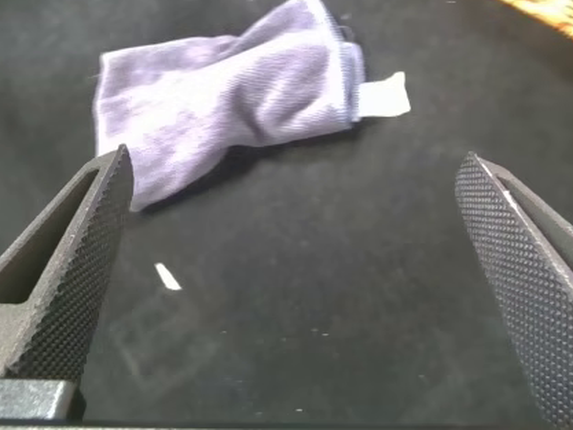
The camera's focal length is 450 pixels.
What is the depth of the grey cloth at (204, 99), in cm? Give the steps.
Real span ≈ 17.0 cm
Edges: (96, 142), (351, 42)
Span in pixels = √((351 - 96)² + (142 - 42)²) = 274 px
Depth = focal length × real span / span in pixels = 450 × 17.0 / 274 = 27.9 cm
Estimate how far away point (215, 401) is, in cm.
22.7
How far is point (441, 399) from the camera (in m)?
0.205
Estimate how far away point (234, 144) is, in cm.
27.0
